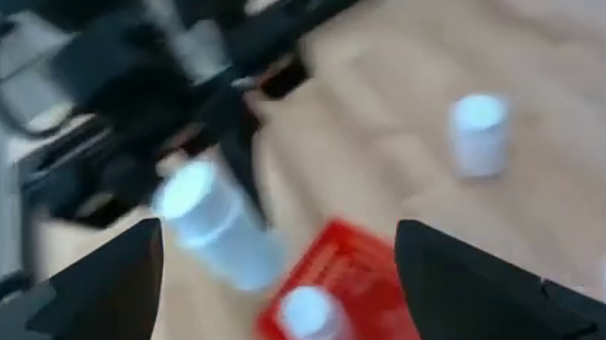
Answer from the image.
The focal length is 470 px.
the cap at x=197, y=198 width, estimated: 3 centimeters.
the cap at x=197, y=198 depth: 22 centimeters.
